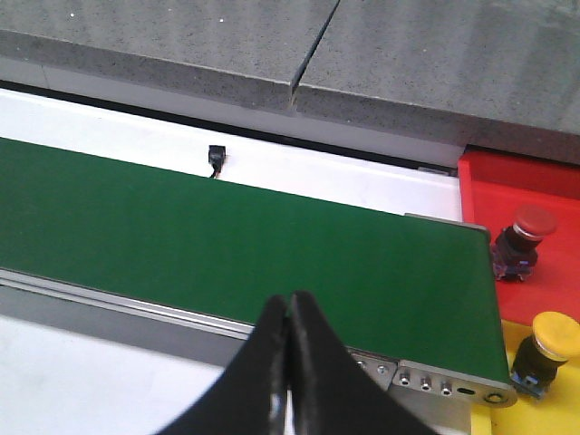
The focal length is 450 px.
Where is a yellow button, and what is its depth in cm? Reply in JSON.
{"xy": [556, 331], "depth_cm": 32.9}
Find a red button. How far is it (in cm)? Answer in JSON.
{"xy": [535, 219], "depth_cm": 41.3}
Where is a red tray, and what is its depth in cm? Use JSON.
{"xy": [498, 183], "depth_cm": 56.7}
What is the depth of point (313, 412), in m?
0.068
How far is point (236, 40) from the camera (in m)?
0.617
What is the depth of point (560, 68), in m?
0.624
